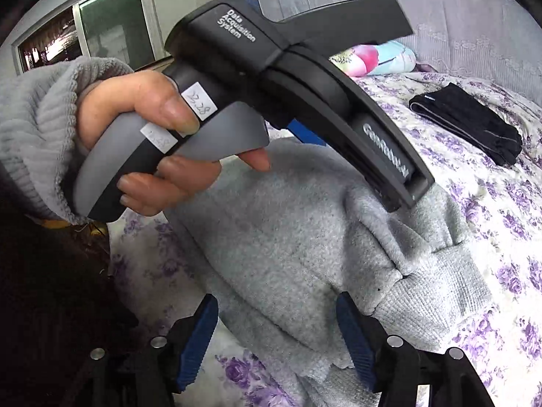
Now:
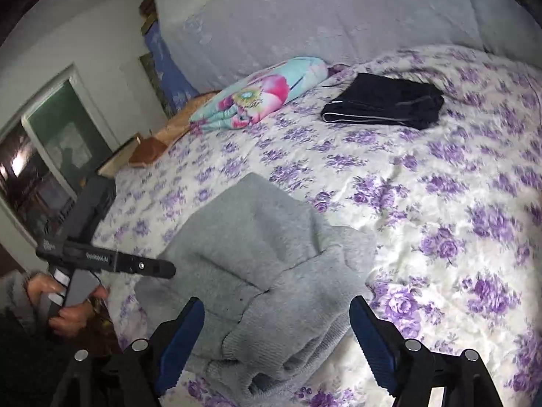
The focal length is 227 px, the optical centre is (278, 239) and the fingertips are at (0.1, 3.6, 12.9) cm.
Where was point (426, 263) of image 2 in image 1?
[499, 291]
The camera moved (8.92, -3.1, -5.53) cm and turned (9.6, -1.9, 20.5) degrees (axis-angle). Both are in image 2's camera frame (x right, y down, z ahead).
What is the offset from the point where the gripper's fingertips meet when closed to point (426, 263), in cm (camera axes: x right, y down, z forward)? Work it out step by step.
In image 1: (499, 291)
Lens distortion: too large to triangulate
Depth by eye ≈ 17.8 cm
Right of the camera ≈ 13.9 cm
Down from the camera ≈ 2.2 cm
Offset = (right, down, depth) - fingertips = (13.9, 2.2, 17.8) - (0.1, 3.6, 12.9) = (13.8, -1.4, 4.9) cm
Between the fingers? no
